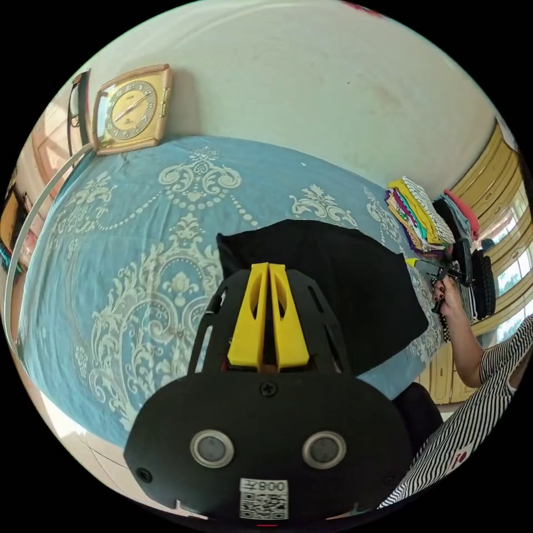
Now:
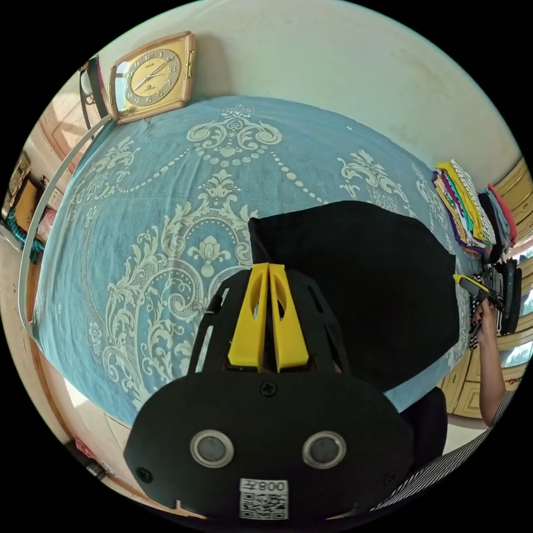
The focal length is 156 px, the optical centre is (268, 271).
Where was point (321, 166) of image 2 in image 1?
[274, 205]
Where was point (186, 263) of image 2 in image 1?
[162, 295]
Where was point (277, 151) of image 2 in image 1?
[236, 194]
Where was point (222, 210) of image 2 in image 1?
[190, 249]
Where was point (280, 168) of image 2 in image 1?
[238, 210]
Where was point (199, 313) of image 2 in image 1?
[175, 336]
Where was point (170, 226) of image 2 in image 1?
[147, 264]
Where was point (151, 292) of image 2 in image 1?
[133, 320]
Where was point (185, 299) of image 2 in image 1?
[162, 325]
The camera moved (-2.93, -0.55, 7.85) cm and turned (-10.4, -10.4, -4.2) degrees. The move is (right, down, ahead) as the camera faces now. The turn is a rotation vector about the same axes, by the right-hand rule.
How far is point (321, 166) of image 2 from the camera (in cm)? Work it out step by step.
In image 1: (274, 205)
Lens distortion: too large to triangulate
Depth by eye ~ 41.9 cm
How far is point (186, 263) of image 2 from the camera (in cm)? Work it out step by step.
In image 1: (162, 295)
Lens distortion: too large to triangulate
Depth by eye ~ 30.1 cm
